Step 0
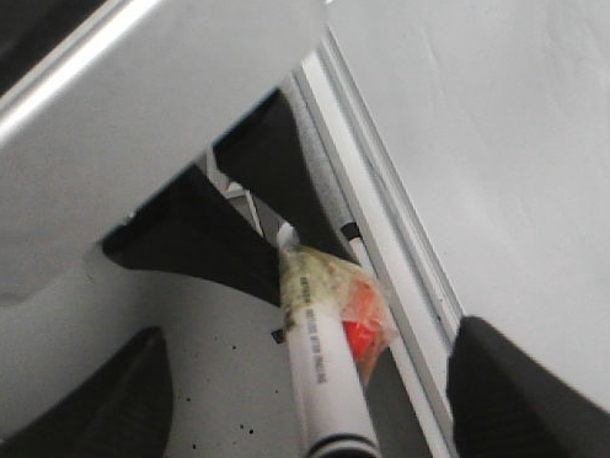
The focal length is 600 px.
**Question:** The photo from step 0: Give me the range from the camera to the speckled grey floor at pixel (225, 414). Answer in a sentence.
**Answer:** The speckled grey floor at pixel (225, 414) sits 0.933 m from the camera.

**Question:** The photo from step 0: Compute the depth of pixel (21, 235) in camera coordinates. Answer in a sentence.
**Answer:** Pixel (21, 235) is at a depth of 0.082 m.

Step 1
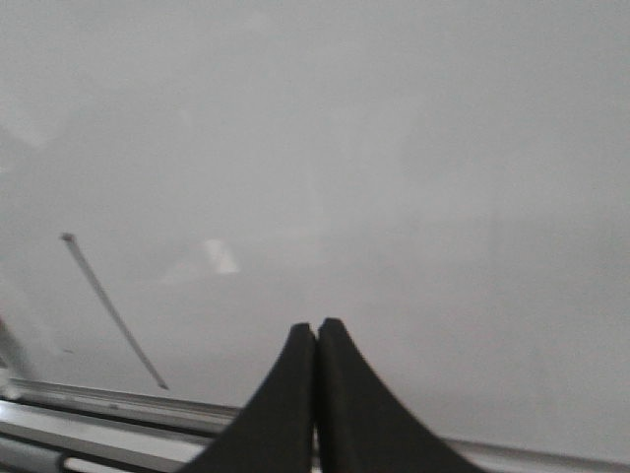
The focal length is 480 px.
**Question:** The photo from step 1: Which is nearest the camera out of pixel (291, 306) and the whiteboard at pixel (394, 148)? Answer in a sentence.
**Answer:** Of pixel (291, 306) and the whiteboard at pixel (394, 148), the one in front from the camera's view is the whiteboard at pixel (394, 148).

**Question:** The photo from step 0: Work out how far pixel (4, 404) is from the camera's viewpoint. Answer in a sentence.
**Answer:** The range from the camera to pixel (4, 404) is 0.926 m.

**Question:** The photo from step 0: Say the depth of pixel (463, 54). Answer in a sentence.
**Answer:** The distance from the camera to pixel (463, 54) is 0.251 m.

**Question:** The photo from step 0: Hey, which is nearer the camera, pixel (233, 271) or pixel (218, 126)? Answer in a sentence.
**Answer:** For pixel (233, 271) versus pixel (218, 126), closer to the camera is pixel (218, 126).

